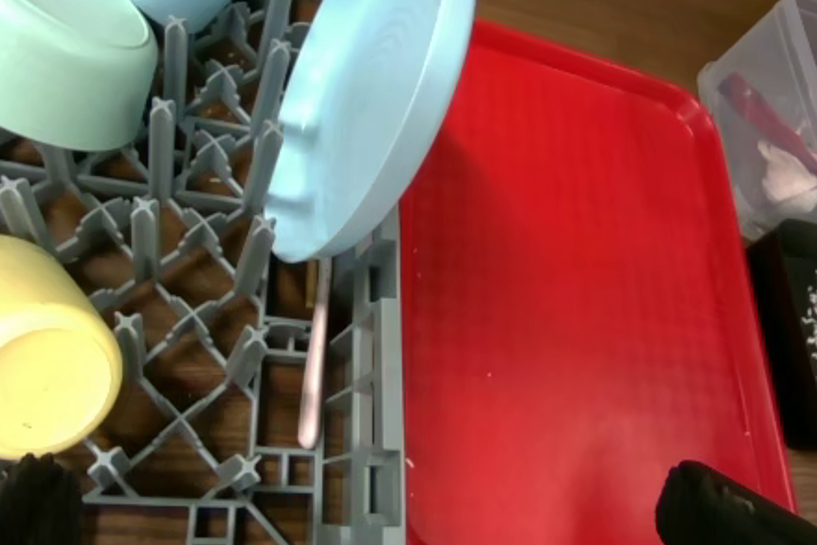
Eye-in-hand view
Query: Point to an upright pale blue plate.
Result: [373, 97]
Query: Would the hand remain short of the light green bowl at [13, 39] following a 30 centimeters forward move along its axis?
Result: No
